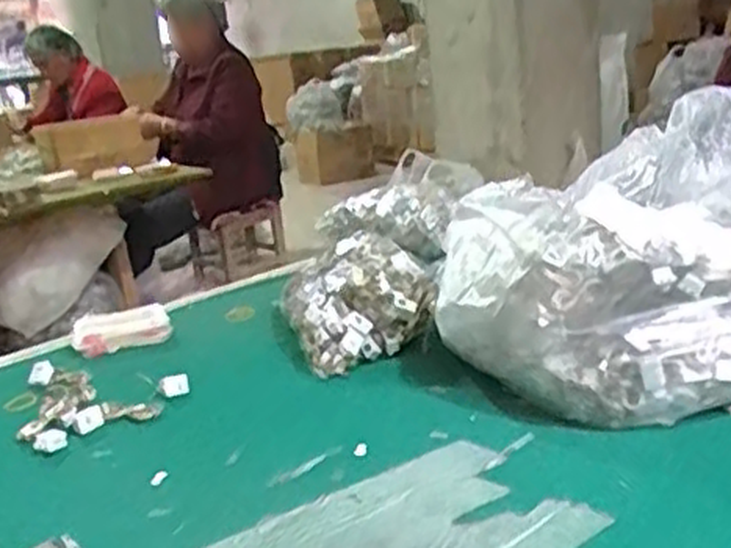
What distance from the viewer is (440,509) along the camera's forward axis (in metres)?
0.65

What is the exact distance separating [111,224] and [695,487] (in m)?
2.12

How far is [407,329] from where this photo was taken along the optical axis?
0.94m

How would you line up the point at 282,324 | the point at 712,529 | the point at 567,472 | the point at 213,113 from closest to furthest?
the point at 712,529, the point at 567,472, the point at 282,324, the point at 213,113

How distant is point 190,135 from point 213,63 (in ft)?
0.76

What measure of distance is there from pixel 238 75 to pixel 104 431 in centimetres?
211.9

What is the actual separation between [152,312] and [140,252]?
5.765 ft

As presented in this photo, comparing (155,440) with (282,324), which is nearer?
(155,440)

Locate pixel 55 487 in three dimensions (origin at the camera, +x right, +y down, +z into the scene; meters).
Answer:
(-0.267, 0.184, 0.759)

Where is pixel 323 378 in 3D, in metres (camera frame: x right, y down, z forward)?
(-0.043, 0.106, 0.894)

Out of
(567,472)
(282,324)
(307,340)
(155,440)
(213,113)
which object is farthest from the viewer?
(213,113)

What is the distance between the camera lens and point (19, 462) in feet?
2.66

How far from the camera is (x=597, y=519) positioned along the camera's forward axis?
618 millimetres

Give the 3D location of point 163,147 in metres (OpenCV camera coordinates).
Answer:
(-0.619, -0.386, 2.695)

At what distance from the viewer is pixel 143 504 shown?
707 millimetres

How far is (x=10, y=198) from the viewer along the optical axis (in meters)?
2.08

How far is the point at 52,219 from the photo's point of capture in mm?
2345

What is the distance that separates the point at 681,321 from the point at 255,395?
41.0 centimetres

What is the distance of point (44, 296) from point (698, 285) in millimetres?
2225

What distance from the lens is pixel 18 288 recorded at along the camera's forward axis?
2.53 metres

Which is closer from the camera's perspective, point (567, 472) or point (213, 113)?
point (567, 472)

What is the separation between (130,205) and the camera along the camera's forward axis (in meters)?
2.47

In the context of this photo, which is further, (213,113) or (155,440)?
(213,113)
